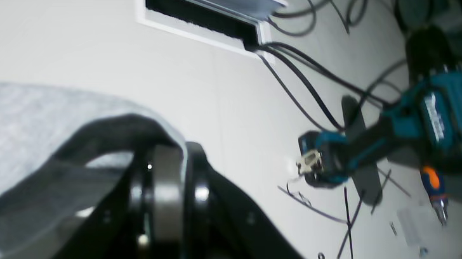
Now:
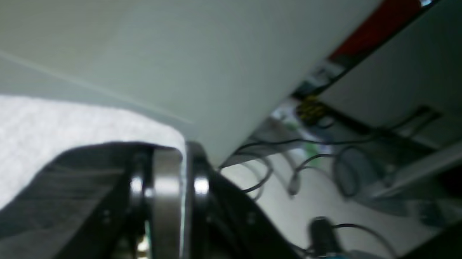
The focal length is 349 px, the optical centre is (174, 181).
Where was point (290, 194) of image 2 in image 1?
[347, 26]
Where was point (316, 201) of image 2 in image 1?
[375, 35]
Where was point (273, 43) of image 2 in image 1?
out of view
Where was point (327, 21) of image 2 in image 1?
out of view
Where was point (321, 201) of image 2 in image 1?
[380, 36]
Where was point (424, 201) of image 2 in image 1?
out of view
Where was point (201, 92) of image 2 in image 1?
out of view
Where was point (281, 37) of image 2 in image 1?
out of view
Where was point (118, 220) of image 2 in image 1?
on the gripper
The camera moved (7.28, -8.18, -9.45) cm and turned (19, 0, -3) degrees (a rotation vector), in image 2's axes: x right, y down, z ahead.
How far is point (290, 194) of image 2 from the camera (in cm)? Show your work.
Same point in image 1: (347, 26)
Lens distortion: small
With the camera's turn undone = (347, 26) rotated by (-19, 0, 3) degrees = (338, 159)
Parallax in x = 338 - 290 = 48 px
Pixels from centre = 338 - 174 = 164 px
Depth = (focal length * move right - pixels from centre * move ahead) / parallax = (349 * 7.28 - 164 * (-9.45)) / 48 = (2540.72 - (-1549.8)) / 48 = 4090.52 / 48 = 85.2 cm
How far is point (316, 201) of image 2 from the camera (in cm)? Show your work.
Same point in image 1: (375, 35)
Lens distortion: small
With the camera's turn undone = (375, 35) rotated by (-19, 0, 3) degrees = (365, 168)
Parallax in x = 365 - 316 = 49 px
Pixels from centre = 365 - 174 = 191 px
Depth = (focal length * move right - pixels from centre * move ahead) / parallax = (349 * 7.28 - 191 * (-9.45)) / 49 = (2540.72 - (-1804.95)) / 49 = 4345.67 / 49 = 88.7 cm
